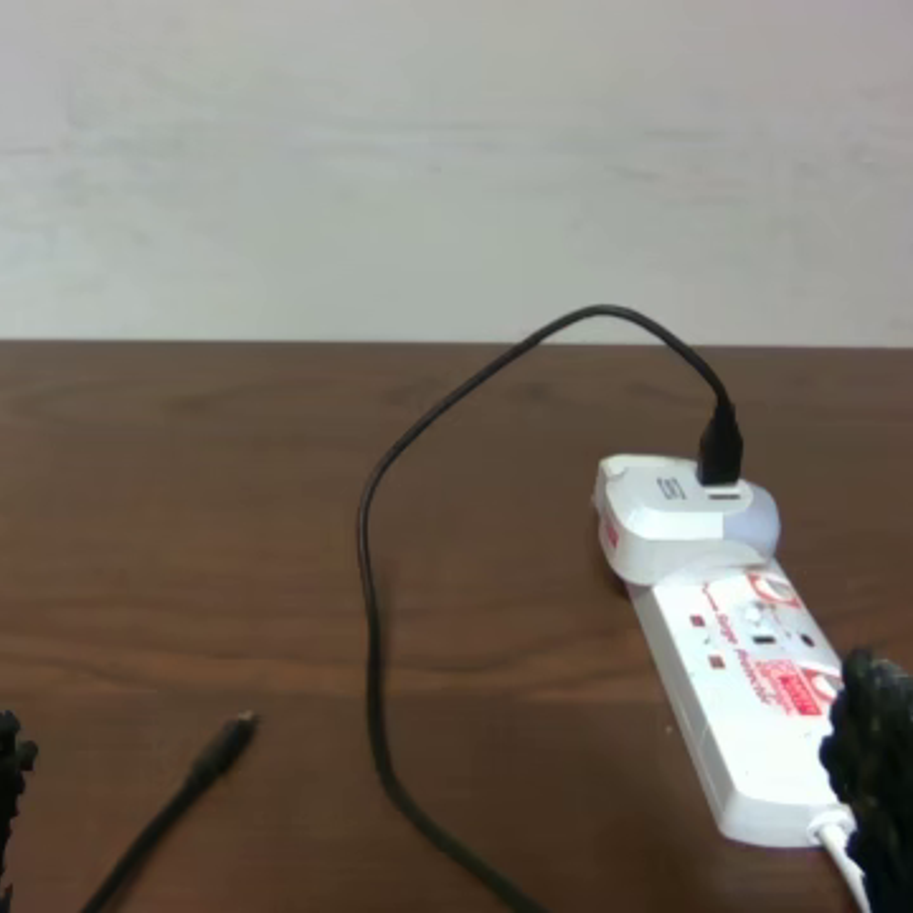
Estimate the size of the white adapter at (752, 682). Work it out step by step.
True size ≈ 15.1 cm
Endpoints: (660, 458), (818, 840)
Size in pixels = √((818 − 660)² + (840 − 458)²) = 413 px
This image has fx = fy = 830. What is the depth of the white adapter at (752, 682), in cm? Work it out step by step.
Distance from the camera = focal length × true size / size in pixels = 830 × 15.1 / 413 = 30.3 cm
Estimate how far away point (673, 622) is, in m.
0.31
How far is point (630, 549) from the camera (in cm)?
32.6
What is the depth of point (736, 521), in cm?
32.2
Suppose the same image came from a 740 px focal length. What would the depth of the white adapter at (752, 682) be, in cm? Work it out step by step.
Distance from the camera = focal length × true size / size in pixels = 740 × 15.1 / 413 = 27.1 cm
